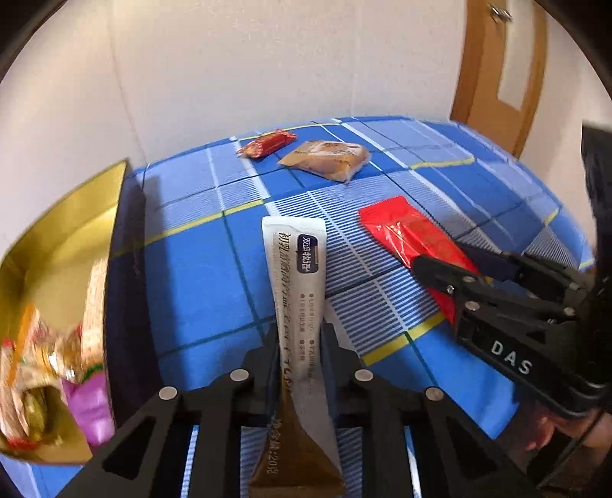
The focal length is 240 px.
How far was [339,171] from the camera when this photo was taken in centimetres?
21.0

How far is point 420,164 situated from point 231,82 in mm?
300

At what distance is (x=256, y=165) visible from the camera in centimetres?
24.5

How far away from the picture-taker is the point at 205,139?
1.054ft

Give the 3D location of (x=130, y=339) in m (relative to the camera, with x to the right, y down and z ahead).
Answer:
(-0.089, 0.038, 0.095)

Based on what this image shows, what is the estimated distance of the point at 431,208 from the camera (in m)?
0.199

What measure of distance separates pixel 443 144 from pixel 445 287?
326 mm

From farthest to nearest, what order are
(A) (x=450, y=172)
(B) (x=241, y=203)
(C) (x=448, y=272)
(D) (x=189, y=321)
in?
(A) (x=450, y=172) > (B) (x=241, y=203) > (D) (x=189, y=321) > (C) (x=448, y=272)

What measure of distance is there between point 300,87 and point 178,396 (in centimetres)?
43.4

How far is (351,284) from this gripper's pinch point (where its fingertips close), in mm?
45

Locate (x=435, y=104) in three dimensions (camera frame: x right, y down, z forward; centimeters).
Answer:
(34.9, -42.7, 43.2)

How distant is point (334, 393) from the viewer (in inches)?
2.88

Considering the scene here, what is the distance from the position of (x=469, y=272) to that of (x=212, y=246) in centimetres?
17.5

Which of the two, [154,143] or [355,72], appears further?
[355,72]

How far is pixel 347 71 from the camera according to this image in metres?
0.314

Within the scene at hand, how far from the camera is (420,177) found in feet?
0.763

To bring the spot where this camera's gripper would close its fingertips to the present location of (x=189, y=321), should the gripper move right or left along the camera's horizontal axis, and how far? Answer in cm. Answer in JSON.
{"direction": "left", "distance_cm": 7.1}

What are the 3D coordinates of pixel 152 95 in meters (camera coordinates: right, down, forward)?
(-0.219, -0.253, 0.223)

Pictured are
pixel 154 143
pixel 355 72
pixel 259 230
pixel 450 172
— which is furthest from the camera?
pixel 355 72

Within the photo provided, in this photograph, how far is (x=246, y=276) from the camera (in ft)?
0.511

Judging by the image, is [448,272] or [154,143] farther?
[154,143]

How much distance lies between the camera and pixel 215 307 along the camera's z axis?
14.2 centimetres

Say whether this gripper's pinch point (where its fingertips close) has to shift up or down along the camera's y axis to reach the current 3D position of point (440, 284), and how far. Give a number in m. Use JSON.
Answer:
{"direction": "up", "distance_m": 0.025}

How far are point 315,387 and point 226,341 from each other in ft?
0.195

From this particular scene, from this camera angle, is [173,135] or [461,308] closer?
[461,308]

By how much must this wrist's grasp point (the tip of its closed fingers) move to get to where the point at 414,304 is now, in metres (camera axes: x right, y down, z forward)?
(0.074, -0.011, 0.011)
